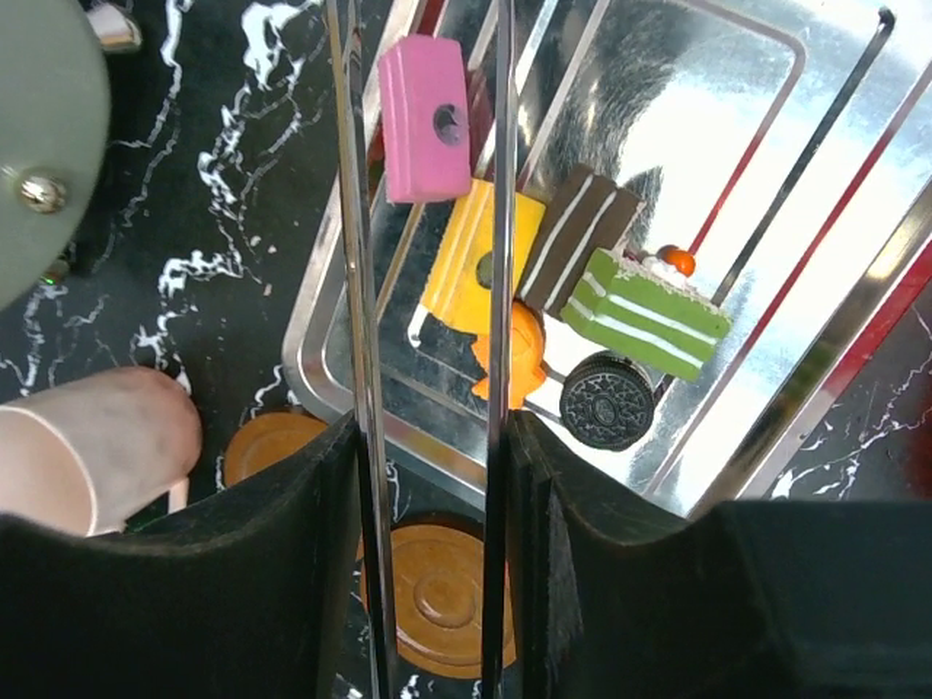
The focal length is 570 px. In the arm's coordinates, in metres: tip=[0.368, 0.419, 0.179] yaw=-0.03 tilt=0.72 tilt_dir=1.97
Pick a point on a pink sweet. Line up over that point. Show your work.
Pink sweet: pixel (423, 79)
Going straight down, the gripper lands at: (540, 324)
Gap right in the picture ≈ -0.048 m
Gap up in the picture ≈ 0.107 m
Picture right, in the arm's axes = (cos(yaw), sin(yaw)) = (cos(-0.03), sin(-0.03)) = (1.000, -0.030)
Picture up, in the arm's axes = (-sin(yaw), cos(yaw)) = (0.030, 1.000)
Move = gap right · picture right + gap up · picture up = -0.048 · (1.000, -0.030) + 0.107 · (0.030, 1.000) = (-0.045, 0.108) m
Goal = tip + move = (0.368, 0.419) + (-0.045, 0.108) = (0.323, 0.527) m
Length of the move = √((-0.045)² + 0.108²) = 0.117 m
Already lined up (within 0.02 m)? 0.117 ≥ 0.02, so no
